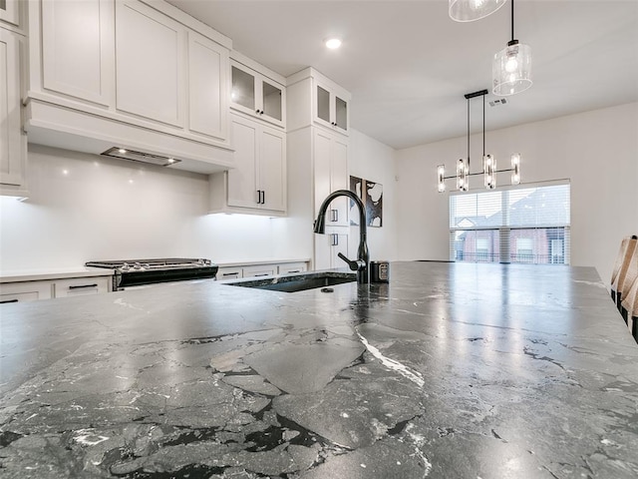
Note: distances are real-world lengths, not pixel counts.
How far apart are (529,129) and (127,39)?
5.08 m

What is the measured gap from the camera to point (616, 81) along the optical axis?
367 cm

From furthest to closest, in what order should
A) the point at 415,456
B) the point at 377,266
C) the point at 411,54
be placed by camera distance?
the point at 411,54, the point at 377,266, the point at 415,456

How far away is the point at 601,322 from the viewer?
0.67 m

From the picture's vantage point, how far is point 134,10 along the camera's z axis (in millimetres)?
2371

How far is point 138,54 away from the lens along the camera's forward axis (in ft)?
7.89

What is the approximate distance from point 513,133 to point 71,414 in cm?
593

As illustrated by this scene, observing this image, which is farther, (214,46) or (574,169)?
(574,169)

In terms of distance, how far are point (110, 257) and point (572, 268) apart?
10.6ft

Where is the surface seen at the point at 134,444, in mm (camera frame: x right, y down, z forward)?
(-147, 163, 271)

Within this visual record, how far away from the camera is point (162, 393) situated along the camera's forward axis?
0.37 metres

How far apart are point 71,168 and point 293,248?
2.09 m

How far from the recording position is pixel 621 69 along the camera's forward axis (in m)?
3.42

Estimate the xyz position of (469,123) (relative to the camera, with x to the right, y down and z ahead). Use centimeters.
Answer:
(215, -167, 489)

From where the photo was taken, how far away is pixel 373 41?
9.86 ft

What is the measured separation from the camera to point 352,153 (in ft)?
16.9

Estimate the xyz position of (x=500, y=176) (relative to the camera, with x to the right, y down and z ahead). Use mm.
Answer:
(2747, -956, 5145)

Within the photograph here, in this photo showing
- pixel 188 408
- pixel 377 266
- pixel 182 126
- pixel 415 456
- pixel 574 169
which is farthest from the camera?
pixel 574 169

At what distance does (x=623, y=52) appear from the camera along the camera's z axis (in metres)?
3.12

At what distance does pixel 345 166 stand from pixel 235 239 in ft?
5.08

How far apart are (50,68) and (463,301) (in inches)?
100

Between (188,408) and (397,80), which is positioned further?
(397,80)

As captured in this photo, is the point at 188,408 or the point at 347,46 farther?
the point at 347,46
